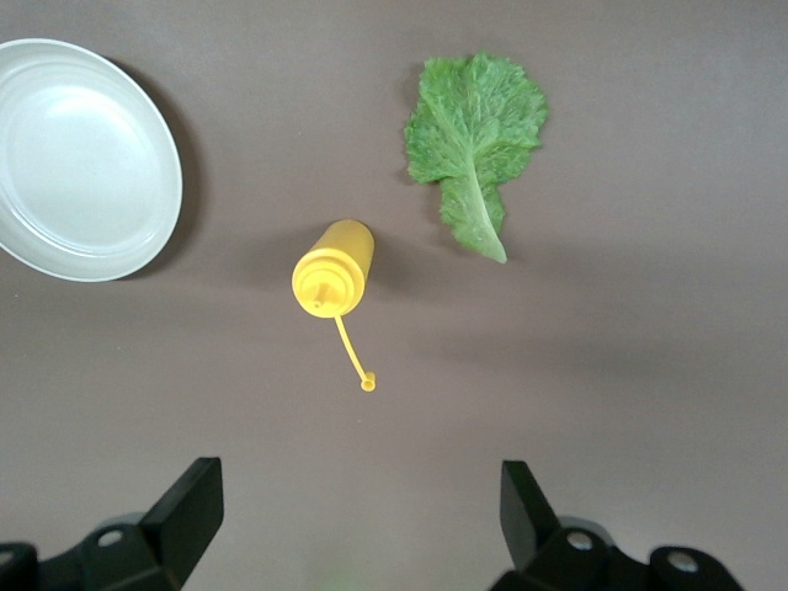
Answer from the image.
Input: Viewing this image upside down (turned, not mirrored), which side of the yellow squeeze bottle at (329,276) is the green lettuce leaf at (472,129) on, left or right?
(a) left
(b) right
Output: a
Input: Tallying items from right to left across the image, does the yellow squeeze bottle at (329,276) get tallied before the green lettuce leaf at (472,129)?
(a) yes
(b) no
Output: b
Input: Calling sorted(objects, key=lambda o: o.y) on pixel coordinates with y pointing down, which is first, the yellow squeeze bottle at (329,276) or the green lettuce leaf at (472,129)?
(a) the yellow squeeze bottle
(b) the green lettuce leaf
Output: b
